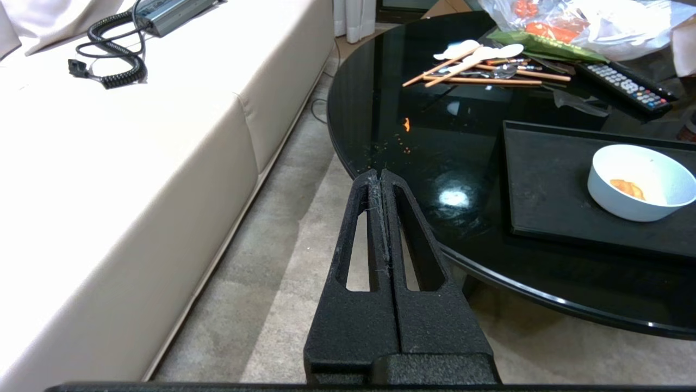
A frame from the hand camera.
What's the depth of the dish at (640, 182) in this frame?
0.504m.
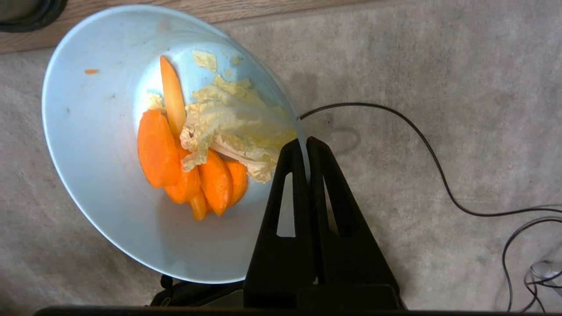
What's the depth of point (66, 102) in this frame?
0.117m.
